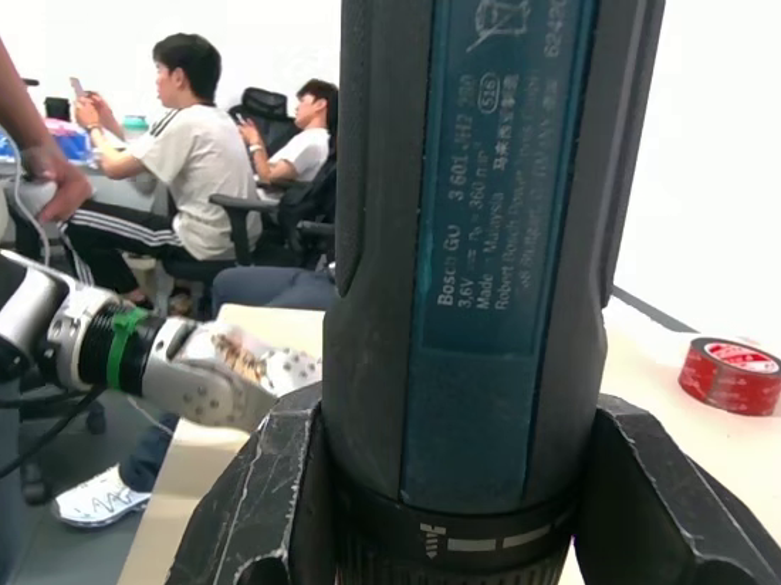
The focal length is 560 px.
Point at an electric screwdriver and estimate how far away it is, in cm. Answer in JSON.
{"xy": [492, 112], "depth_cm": 5.7}
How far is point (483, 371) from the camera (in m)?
0.063
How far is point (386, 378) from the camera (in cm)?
6.6
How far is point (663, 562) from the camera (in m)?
0.060
